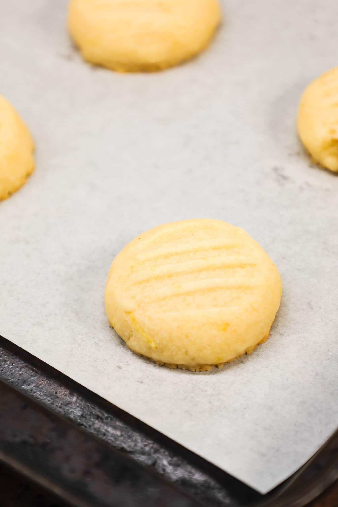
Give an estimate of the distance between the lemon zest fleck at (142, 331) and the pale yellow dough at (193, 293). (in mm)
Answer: approximately 18 millimetres
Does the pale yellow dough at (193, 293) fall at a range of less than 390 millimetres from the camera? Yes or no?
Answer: yes
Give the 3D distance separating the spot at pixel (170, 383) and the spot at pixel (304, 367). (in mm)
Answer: approximately 37 millimetres
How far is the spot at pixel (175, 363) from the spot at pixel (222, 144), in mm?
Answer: approximately 102 millimetres
